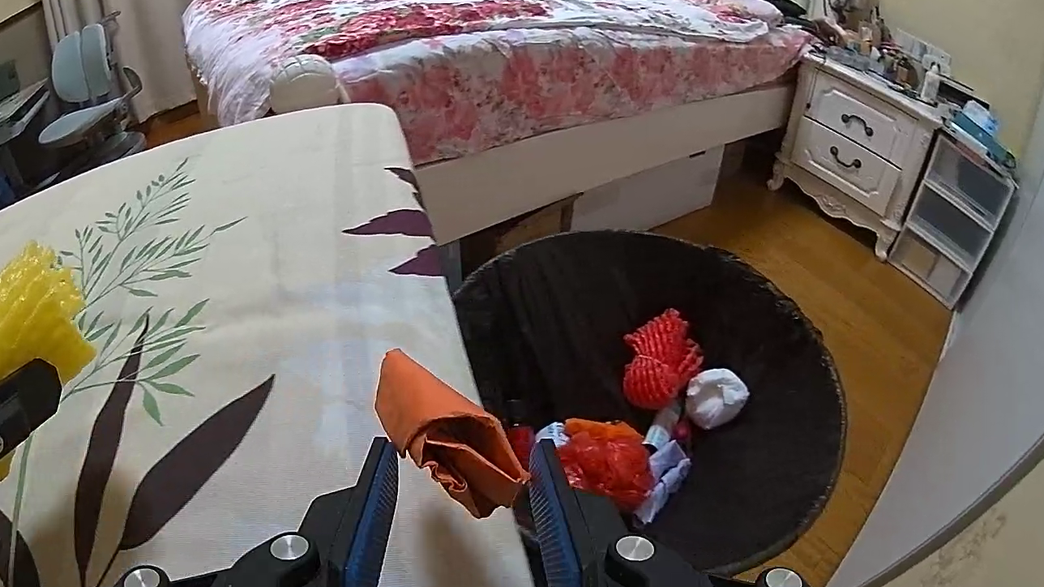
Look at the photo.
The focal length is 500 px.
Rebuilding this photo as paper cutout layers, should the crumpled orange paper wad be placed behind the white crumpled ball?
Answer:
No.
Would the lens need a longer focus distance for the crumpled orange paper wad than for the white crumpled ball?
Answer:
No.
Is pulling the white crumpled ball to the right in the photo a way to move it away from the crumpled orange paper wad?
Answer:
Yes.
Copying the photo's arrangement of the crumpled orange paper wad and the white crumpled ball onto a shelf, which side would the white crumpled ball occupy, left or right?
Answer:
Right.
